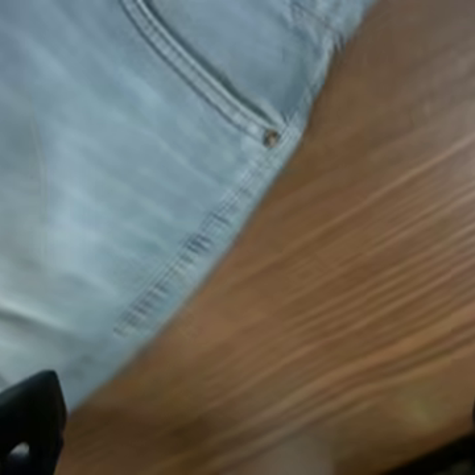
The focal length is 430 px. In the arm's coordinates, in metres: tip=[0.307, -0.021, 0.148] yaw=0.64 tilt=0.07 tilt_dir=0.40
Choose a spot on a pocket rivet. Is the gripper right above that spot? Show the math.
Pocket rivet: pixel (272, 137)
Where the gripper would land: (260, 174)
Offset right in the picture ~ 0.007 m
Offset up in the picture ~ 0.021 m
Picture right, in the arm's axes = (cos(yaw), sin(yaw)) = (cos(0.64), sin(0.64)) = (0.802, 0.597)
Picture up, in the arm's axes = (-sin(yaw), cos(yaw)) = (-0.597, 0.802)
Move = offset right * picture right + offset up * picture up = 0.007 * (0.802, 0.597) + 0.021 * (-0.597, 0.802) = (-0.007, 0.021) m
Goal = tip + move = (0.307, -0.021) + (-0.007, 0.021) = (0.300, 0.000) m
Length of the move = sqrt((-0.007)**2 + 0.021**2) = 0.022 m
Lined up (within 0.02 m)? 0.022 >= 0.02, so no
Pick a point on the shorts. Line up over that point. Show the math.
Shorts: pixel (33, 173)
Where the gripper would land: (260, 174)
Offset right in the picture ~ -0.125 m
Offset up in the picture ~ 0.003 m
Picture right, in the arm's axes = (cos(yaw), sin(yaw)) = (cos(0.64), sin(0.64)) = (0.802, 0.597)
Picture up, in the arm's axes = (-sin(yaw), cos(yaw)) = (-0.597, 0.802)
Move = offset right * picture right + offset up * picture up = -0.125 * (0.802, 0.597) + 0.003 * (-0.597, 0.802) = (-0.102, -0.072) m
Goal = tip + move = (0.307, -0.021) + (-0.102, -0.072) = (0.205, -0.093) m
Length of the move = sqrt((-0.102)**2 + (-0.072)**2) = 0.125 m
Lined up already (within 0.02 m)? 0.125 >= 0.02, so no
